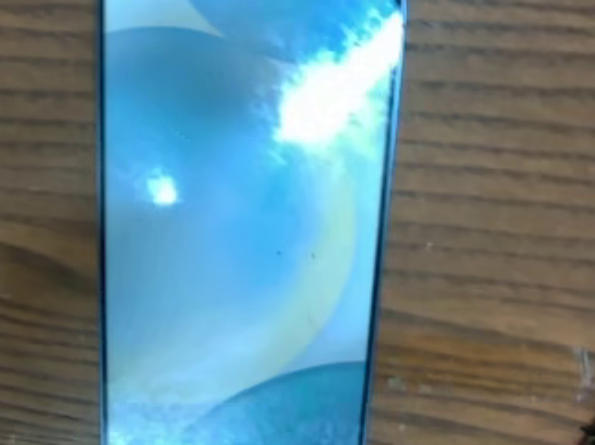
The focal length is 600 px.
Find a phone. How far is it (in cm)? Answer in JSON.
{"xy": [251, 50], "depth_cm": 14.6}
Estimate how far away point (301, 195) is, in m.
0.155
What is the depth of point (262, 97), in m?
0.149
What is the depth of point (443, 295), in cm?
17.2
